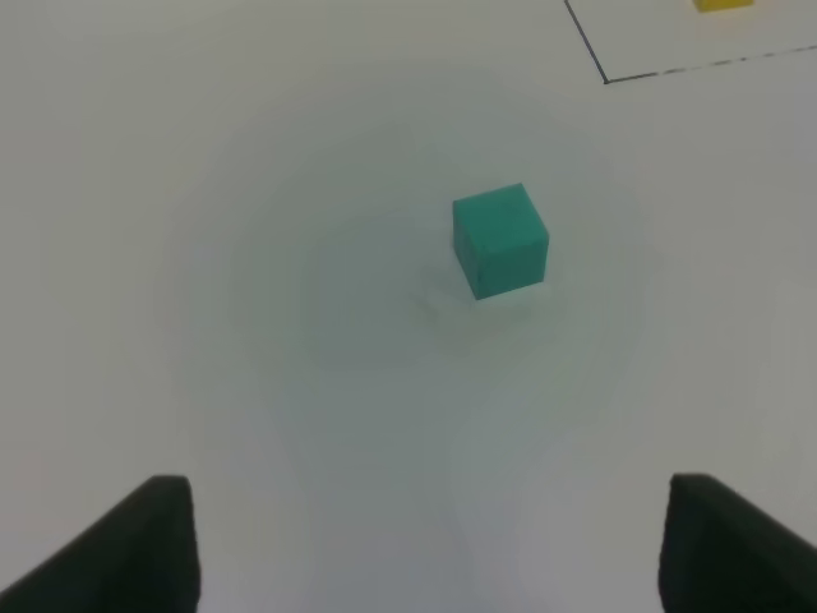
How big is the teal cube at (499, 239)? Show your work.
True size ≈ 5.4 cm
Endpoints: (486, 192), (514, 289)
Size in the image = √((514 − 486)² + (289 − 192)²) = 101 px
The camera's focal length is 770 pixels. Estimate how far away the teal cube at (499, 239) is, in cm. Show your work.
Distance = focal length × true size ÷ size in the image = 770 × 5.4 ÷ 101 = 41.2 cm
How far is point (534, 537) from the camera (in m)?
0.345
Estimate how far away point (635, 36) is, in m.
0.546
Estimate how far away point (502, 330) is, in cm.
40.8
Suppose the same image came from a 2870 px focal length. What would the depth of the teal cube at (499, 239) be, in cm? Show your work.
Distance = focal length × true size ÷ size in the image = 2870 × 5.4 ÷ 101 = 153.4 cm
